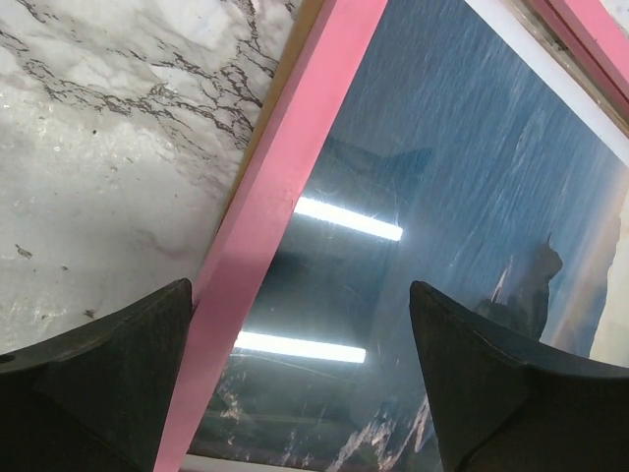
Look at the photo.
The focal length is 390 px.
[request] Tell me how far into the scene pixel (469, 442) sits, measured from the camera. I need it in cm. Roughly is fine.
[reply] 9
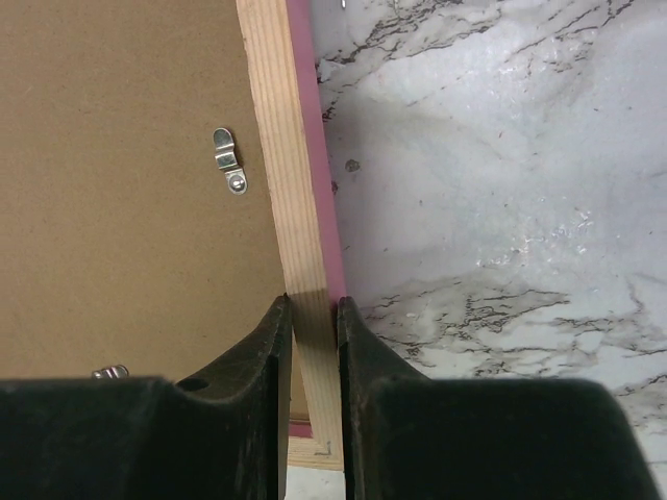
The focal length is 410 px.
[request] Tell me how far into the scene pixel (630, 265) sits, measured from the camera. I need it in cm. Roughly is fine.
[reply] 15
